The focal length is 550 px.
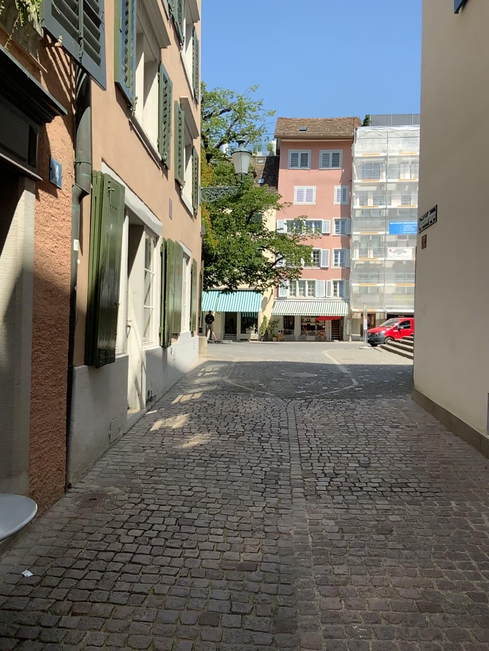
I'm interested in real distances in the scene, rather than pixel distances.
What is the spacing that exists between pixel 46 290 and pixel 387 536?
2572mm

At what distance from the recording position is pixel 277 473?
4.37 metres

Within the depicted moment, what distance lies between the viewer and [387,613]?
2457 mm

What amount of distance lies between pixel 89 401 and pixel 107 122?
2529 mm

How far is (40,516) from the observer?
133 inches

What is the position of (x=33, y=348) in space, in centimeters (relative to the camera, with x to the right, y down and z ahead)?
(-127, 15, 326)

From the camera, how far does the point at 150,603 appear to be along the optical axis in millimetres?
2506

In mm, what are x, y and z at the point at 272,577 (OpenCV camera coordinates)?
(137, 1290, 2770)

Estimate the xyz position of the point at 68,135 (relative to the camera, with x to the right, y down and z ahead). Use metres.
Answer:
(-1.19, -1.27, 3.67)

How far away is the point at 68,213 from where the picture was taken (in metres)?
3.70

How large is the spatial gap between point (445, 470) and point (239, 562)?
227 centimetres

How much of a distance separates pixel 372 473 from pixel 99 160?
11.3ft

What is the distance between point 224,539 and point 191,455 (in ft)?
5.44

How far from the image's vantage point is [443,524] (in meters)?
3.41

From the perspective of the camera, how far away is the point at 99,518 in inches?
134

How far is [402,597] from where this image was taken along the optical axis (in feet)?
8.47

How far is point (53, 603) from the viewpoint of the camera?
247cm

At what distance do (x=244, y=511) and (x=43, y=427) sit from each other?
1.41 m
